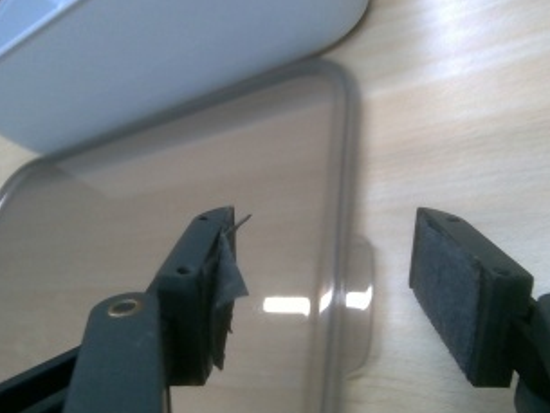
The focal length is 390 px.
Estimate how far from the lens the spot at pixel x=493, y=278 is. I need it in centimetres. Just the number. 6.4
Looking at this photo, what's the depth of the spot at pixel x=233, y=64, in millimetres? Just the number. 211
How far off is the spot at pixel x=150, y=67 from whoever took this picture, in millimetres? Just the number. 218
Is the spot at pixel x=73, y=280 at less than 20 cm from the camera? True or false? false
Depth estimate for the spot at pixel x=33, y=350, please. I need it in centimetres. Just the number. 24.6
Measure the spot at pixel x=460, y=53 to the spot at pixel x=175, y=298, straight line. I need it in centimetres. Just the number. 14.9
